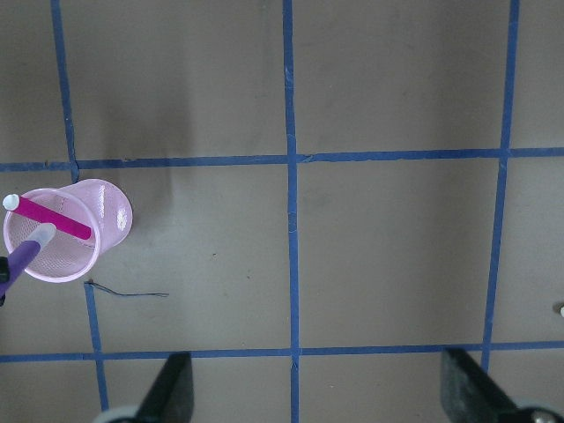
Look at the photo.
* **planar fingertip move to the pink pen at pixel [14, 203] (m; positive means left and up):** +0.246, +0.043
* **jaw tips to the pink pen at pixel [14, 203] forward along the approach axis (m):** 0.199
